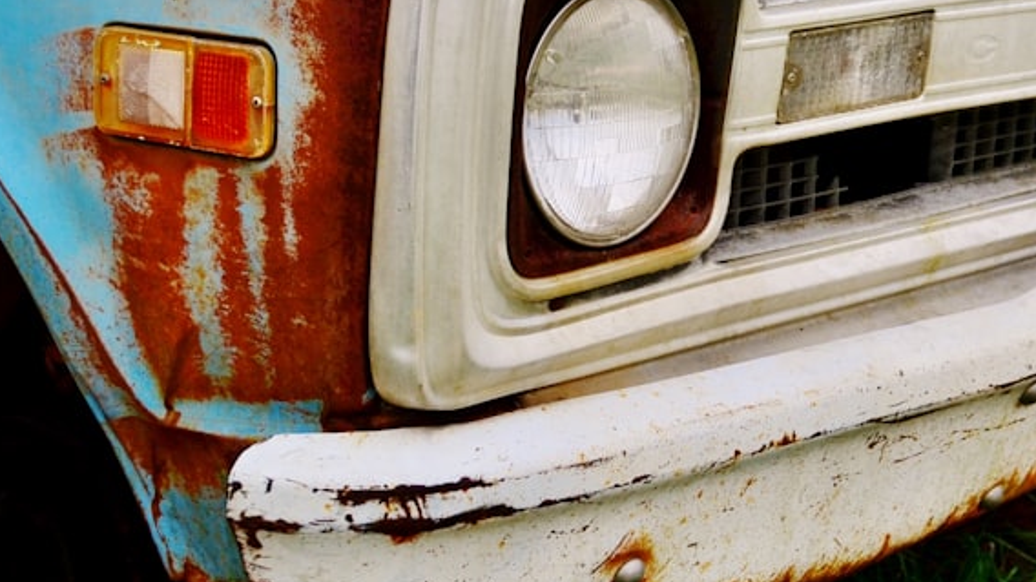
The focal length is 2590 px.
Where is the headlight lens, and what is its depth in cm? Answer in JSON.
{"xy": [610, 112], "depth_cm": 179.7}
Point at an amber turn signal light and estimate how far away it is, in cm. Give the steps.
Pixel: (185, 90)
Endpoints: (97, 70), (272, 110)
Size in pixels = sqrt((272 - 97)^2 + (110 - 70)^2) = 180 px
True size ≈ 11.9 cm
Depth = focal length * true size / size in pixels = 2590 * 11.9 / 180 = 171.2 cm
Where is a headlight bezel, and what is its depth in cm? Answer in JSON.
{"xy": [712, 48], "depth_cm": 183.9}
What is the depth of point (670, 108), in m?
1.826
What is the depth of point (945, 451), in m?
1.982
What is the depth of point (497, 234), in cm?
172.2
